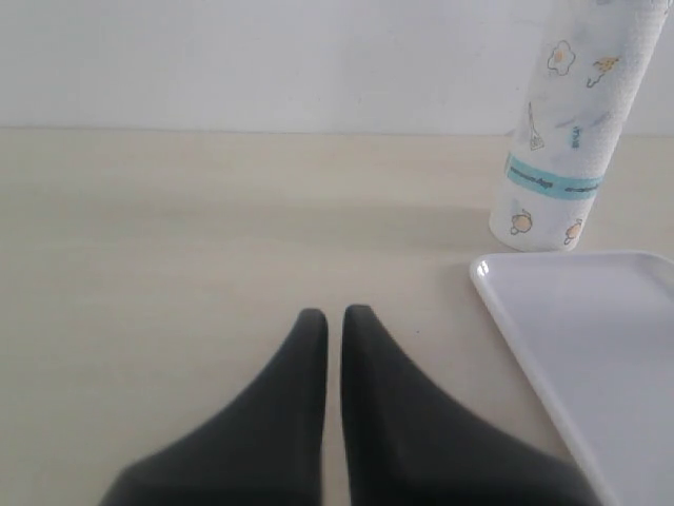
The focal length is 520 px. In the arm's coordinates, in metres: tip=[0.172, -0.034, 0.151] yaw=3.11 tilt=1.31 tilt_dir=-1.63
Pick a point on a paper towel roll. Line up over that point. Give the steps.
Paper towel roll: at (569, 137)
Going straight down, the gripper lands: below the picture
Gap right in the picture ≈ 0.193 m
Gap up in the picture ≈ 0.303 m
Picture right, in the arm's axes = (cos(yaw), sin(yaw)) = (cos(3.11), sin(3.11)) = (-1.000, 0.032)
Picture up, in the arm's axes = (-sin(yaw), cos(yaw)) = (-0.032, -1.000)
Move = gap right * picture right + gap up * picture up = 0.193 * (-1.000, 0.032) + 0.303 * (-0.032, -1.000) = (-0.203, -0.297) m
Goal = tip + move = (0.172, -0.034) + (-0.203, -0.297) = (-0.031, -0.331) m
Distance to move = sqrt((-0.203)^2 + (-0.297)^2) = 0.360 m
Lined up to begin with (within 0.02 m)? 0.360 >= 0.02, so no
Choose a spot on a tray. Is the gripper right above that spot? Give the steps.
Tray: at (589, 358)
Going straight down, the gripper lands: below the picture
Gap right in the picture ≈ 0.186 m
Gap up in the picture ≈ 0.158 m
Picture right, in the arm's axes = (cos(yaw), sin(yaw)) = (cos(3.11), sin(3.11)) = (-1.000, 0.032)
Picture up, in the arm's axes = (-sin(yaw), cos(yaw)) = (-0.032, -1.000)
Move = gap right * picture right + gap up * picture up = 0.186 * (-1.000, 0.032) + 0.158 * (-0.032, -1.000) = (-0.191, -0.152) m
Goal = tip + move = (0.172, -0.034) + (-0.191, -0.152) = (-0.019, -0.186) m
Distance to move = sqrt((-0.191)^2 + (-0.152)^2) = 0.244 m
Lined up (within 0.02 m)? 0.244 >= 0.02, so no
